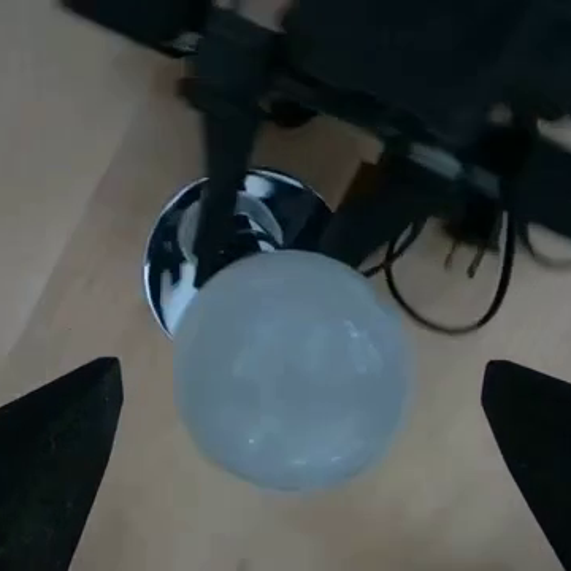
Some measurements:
Would moving the gripper 1.5 cm in its pointing direction leave it still before the bulb near (x=292, y=343)? (yes/no) Yes.
